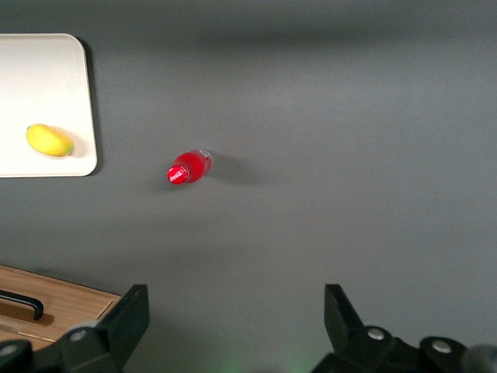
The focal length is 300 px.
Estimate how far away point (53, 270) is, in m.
0.642
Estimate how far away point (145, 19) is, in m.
0.559
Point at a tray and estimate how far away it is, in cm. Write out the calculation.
Pixel: (43, 75)
Opposite edges: (48, 34), (48, 176)
Apparent span = 176 - 34 = 142 px
Real span ≈ 27.1 cm
Depth = focal length × real span / apparent span = 300 × 27.1 / 142 = 57.3 cm
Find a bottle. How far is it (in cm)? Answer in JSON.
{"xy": [190, 166], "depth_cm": 47.1}
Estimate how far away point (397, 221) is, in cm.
64.3
